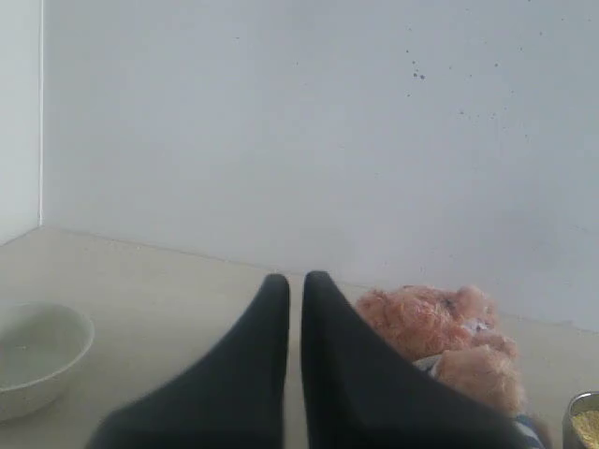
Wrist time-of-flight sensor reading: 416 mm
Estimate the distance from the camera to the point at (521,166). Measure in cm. From the viewpoint of this photo, the point at (521,166) is 64.6 centimetres away.
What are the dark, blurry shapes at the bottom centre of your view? Your gripper's fingers
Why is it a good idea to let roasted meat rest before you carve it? Resting helps the meat keep its juices when it is cut.
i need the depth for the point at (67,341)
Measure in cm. Seen from the camera, the point at (67,341) lies at a depth of 44.0 centimetres.
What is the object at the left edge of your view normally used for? Holding food
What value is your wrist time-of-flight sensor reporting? The wrist time-of-flight sensor is reporting 416 mm.
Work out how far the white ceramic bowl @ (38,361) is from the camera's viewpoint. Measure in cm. The camera is separated from the white ceramic bowl @ (38,361) by 43.5 centimetres.
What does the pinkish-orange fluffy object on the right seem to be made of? Plush
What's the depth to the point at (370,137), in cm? Along the camera's viewing axis, the point at (370,137) is 65.1 centimetres out.
